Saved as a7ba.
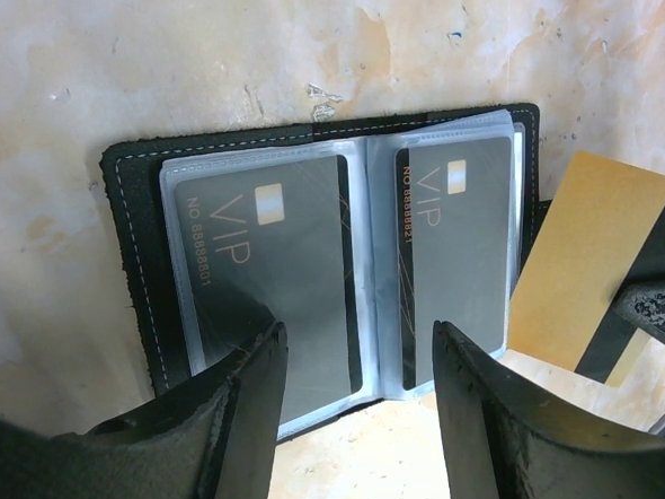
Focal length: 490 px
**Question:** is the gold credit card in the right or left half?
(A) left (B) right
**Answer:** (B) right

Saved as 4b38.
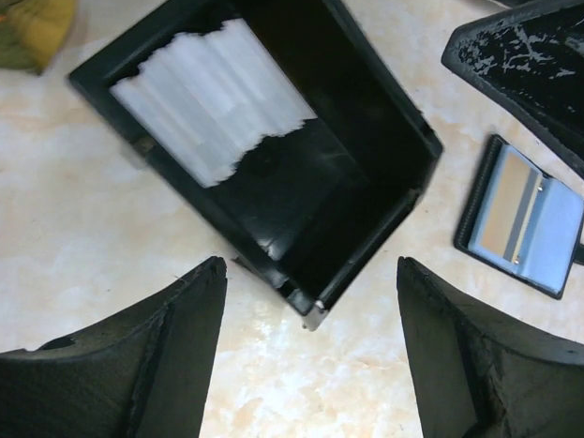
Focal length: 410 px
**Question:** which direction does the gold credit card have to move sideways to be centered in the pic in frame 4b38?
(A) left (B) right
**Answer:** (A) left

